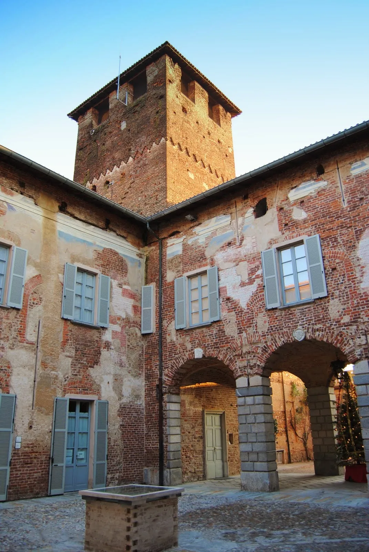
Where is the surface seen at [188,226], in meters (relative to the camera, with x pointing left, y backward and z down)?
(-0.11, -13.14, -1.47)

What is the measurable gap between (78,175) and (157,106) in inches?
203

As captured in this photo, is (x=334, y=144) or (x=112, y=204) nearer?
(x=334, y=144)

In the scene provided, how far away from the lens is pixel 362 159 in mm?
10117

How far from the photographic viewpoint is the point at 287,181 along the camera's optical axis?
37.0 feet

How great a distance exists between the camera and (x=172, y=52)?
1902 cm

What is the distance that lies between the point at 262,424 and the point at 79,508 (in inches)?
168

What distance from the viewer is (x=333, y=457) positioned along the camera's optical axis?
509 inches

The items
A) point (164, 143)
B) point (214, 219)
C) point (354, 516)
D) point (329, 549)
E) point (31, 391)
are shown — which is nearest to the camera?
point (329, 549)

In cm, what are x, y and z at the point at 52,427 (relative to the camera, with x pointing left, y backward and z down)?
(305, -1034, 352)

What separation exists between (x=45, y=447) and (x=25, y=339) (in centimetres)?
249

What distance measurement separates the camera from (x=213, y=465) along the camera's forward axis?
45.6 ft

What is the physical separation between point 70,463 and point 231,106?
1790 centimetres

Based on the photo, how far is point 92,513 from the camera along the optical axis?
5.37 m

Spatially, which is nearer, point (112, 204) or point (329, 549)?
point (329, 549)

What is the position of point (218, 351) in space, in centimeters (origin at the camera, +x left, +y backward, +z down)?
(-88, -1133, 191)

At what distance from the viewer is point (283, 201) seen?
11227mm

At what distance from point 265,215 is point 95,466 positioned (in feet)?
24.8

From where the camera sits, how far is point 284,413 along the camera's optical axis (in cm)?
1870

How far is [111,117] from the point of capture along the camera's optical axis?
20.1 metres

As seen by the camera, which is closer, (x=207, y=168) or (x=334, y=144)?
(x=334, y=144)

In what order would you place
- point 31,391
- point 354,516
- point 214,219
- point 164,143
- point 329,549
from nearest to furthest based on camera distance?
point 329,549, point 354,516, point 31,391, point 214,219, point 164,143

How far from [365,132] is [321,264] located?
3.12m
